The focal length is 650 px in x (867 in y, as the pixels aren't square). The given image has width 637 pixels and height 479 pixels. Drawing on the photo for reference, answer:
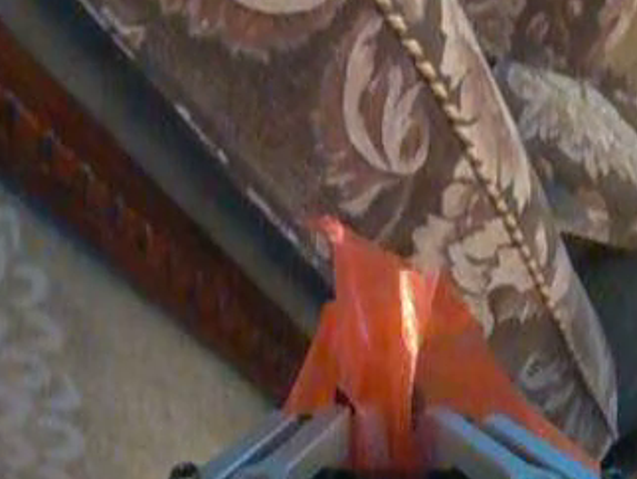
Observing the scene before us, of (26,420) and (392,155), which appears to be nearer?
(392,155)

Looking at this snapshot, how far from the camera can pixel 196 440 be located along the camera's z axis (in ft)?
2.706

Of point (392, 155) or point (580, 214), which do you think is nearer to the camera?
point (392, 155)

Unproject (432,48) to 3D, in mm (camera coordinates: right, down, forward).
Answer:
(98, -124, 542)

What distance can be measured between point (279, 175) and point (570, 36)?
1.051 metres

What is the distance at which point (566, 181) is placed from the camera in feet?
3.547

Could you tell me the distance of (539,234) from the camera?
73.1 cm

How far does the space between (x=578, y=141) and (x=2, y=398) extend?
0.946 metres

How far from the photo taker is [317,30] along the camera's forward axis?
0.486m

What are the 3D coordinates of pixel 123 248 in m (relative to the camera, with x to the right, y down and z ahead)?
(-0.201, 0.005, 0.673)

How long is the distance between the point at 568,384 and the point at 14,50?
2.384ft

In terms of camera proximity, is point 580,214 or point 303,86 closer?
point 303,86

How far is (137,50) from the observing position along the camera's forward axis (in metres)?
0.462

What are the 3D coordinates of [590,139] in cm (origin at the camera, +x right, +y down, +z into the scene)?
(49.3, -13.7, 113.9)

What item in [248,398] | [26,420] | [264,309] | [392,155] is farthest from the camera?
[248,398]

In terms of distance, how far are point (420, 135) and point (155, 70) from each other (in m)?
0.232

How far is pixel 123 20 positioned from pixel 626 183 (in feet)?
3.147

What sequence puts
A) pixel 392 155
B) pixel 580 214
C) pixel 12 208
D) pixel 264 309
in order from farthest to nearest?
pixel 580 214
pixel 264 309
pixel 12 208
pixel 392 155

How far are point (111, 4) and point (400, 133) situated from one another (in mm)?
250

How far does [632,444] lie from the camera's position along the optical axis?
1.146 m

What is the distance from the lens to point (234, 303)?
2.484ft

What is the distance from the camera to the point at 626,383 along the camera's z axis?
111.9 centimetres

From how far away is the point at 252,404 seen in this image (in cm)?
94.1
